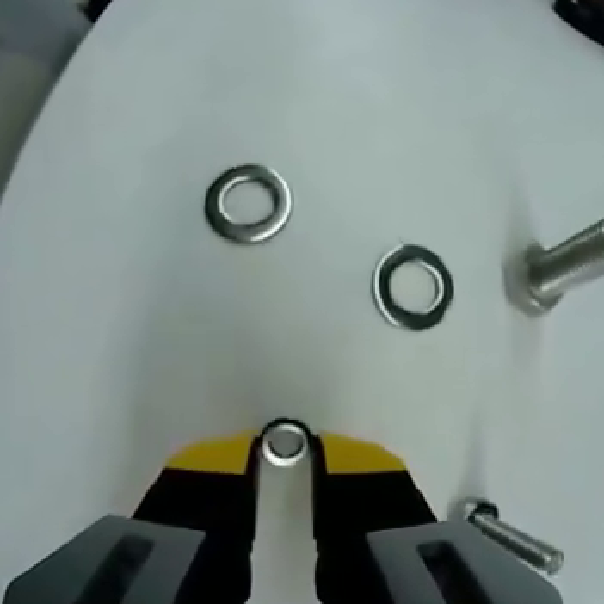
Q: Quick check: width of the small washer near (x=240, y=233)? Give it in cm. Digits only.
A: 3.5
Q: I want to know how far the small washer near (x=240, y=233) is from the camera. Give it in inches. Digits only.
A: 5.7
